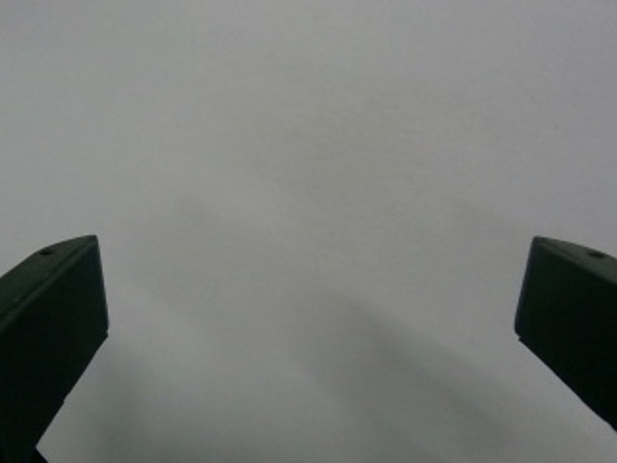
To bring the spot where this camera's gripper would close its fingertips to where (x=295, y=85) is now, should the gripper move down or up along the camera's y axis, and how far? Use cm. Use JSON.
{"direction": "up", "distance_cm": 6.9}

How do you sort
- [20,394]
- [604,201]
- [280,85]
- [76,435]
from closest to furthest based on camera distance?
[20,394], [76,435], [604,201], [280,85]

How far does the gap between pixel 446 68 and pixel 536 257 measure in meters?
0.118

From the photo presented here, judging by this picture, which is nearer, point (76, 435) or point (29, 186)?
point (76, 435)

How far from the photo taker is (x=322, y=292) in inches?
5.82

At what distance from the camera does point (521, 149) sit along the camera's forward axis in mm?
167

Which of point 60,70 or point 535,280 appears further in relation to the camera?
point 60,70

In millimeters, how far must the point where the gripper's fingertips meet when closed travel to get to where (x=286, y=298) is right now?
39

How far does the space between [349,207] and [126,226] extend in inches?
3.41

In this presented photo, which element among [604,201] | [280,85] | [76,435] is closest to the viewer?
[76,435]

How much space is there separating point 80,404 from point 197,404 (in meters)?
0.041

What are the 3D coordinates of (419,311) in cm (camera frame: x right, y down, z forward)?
(3.7, 2.7, 14.5)

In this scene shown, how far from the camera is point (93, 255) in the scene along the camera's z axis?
8.3 centimetres

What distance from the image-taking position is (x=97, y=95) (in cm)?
18.1

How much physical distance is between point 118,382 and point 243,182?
86 millimetres

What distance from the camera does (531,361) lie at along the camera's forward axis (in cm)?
13.9

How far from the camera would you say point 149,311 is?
0.146 meters

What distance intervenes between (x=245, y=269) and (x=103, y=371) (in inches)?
2.38

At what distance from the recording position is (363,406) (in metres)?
0.135

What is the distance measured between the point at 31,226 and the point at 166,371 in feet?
0.271

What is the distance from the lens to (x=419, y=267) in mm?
151

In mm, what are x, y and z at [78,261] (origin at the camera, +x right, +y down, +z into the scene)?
(-44, 6, 77)

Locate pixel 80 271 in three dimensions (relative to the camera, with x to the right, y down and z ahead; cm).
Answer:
(-4.4, 0.8, 7.7)

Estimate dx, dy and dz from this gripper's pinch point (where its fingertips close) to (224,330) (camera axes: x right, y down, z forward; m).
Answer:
(-0.027, 0.028, 0.031)

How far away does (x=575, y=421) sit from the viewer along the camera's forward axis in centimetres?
13.3

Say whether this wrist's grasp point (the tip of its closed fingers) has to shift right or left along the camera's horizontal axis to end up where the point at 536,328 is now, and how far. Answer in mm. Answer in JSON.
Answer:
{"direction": "right", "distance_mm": 50}

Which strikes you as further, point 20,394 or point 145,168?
point 145,168
